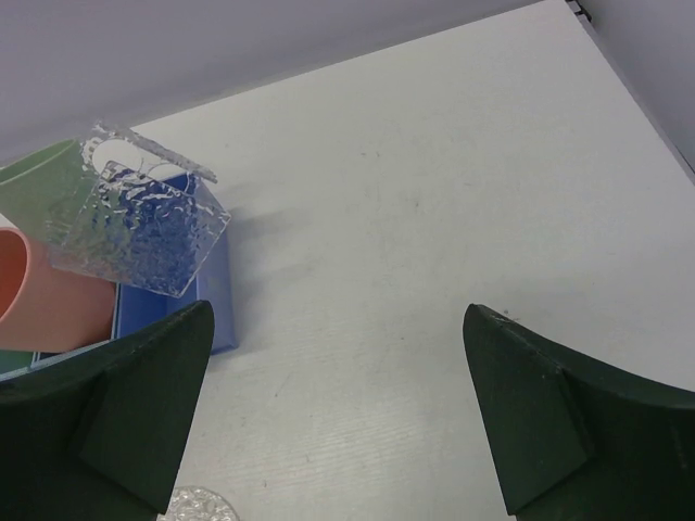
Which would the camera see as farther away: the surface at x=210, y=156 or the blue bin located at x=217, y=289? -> The farther one is the surface at x=210, y=156.
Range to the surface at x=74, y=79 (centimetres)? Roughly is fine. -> I'd estimate 57 cm.
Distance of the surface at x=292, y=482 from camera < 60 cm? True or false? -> true
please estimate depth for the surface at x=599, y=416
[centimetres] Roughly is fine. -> Maybe 7 cm.
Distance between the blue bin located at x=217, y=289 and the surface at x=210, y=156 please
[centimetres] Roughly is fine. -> Estimated: 21 cm.
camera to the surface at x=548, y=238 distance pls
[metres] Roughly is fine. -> 0.37 m, roughly.
